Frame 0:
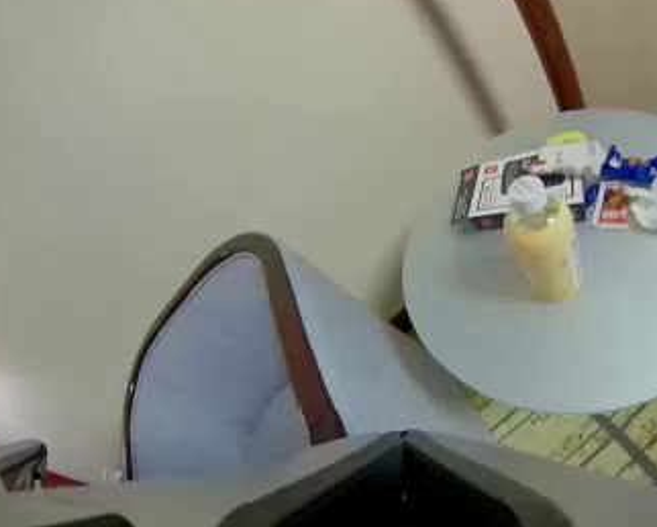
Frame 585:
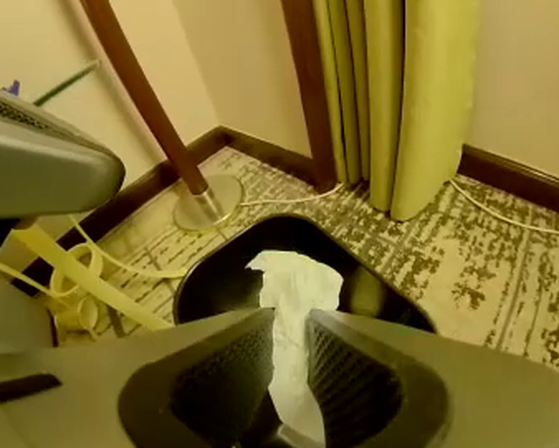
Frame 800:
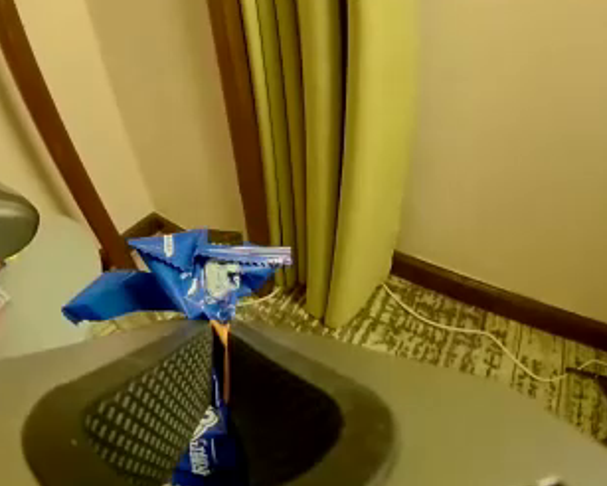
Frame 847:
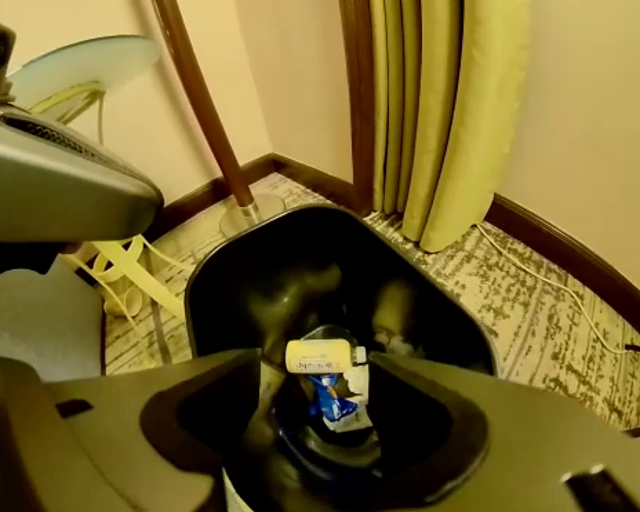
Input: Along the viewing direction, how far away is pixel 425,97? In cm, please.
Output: Depth: 31.6 cm.
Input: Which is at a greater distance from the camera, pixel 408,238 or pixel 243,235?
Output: Pixel 408,238, by depth.
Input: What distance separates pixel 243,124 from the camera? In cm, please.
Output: Around 80.7 cm.
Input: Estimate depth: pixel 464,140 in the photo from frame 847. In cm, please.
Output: Roughly 30.6 cm from the viewpoint.
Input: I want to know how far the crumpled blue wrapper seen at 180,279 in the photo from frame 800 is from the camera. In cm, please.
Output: 10.7 cm or so.
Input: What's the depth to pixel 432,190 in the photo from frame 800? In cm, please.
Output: Roughly 80.9 cm.
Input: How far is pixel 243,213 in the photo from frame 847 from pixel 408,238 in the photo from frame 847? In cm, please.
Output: roughly 57.8 cm
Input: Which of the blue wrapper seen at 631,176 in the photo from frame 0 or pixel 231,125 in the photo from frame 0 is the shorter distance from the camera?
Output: The nearer one is the blue wrapper seen at 631,176 in the photo from frame 0.
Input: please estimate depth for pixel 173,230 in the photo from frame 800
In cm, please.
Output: Maybe 114.4 cm.
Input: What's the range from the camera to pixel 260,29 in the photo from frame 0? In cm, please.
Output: Approximately 61.1 cm.
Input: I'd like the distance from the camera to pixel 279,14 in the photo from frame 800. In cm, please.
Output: Roughly 44.6 cm.
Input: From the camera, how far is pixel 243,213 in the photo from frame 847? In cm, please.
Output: 73.6 cm, roughly.
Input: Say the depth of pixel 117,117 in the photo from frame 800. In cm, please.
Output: Somewhere near 85.1 cm.
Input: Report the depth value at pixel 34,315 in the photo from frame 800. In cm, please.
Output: Pixel 34,315 in the photo from frame 800 sits about 30.9 cm away.
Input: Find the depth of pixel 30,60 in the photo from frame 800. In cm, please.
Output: It's about 35.5 cm away.
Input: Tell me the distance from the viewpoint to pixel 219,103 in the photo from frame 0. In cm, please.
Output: Depth: 65.7 cm.
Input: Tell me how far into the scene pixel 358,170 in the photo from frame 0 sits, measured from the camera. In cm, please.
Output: Somewhere near 83.0 cm.
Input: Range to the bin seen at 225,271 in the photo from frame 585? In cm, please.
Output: Estimated at 35.1 cm.
